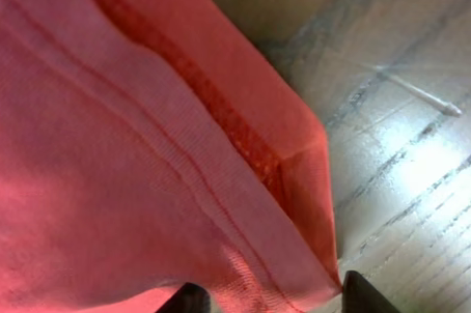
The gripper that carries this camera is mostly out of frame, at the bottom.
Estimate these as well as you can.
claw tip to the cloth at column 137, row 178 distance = 4.9 cm
